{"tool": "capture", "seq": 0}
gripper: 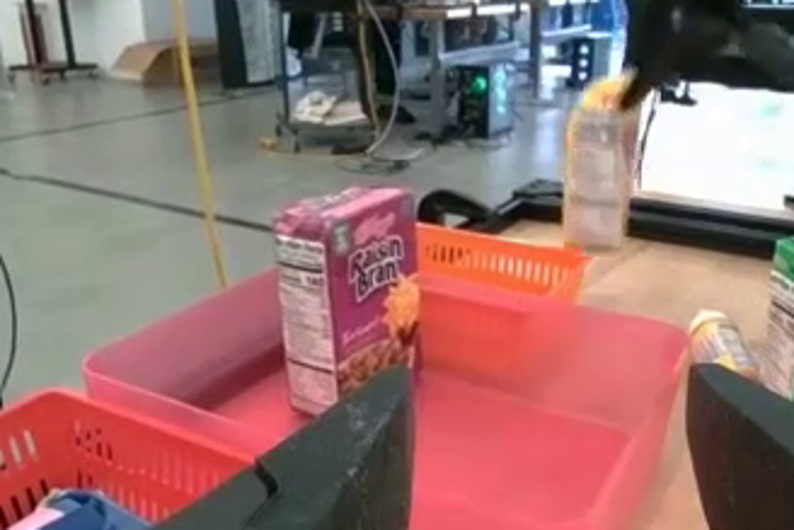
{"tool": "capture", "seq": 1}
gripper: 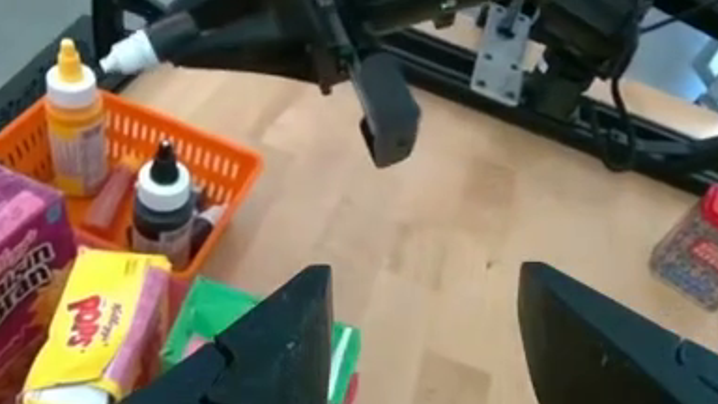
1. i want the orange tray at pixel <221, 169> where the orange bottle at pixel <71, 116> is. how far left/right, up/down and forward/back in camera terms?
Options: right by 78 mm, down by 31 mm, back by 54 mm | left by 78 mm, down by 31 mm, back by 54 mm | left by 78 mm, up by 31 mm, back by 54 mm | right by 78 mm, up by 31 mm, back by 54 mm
left by 78 mm, up by 31 mm, back by 54 mm
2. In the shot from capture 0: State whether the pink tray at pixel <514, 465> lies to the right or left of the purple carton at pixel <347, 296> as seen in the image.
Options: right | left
right
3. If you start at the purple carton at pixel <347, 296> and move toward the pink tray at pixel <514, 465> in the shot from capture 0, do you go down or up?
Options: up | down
down
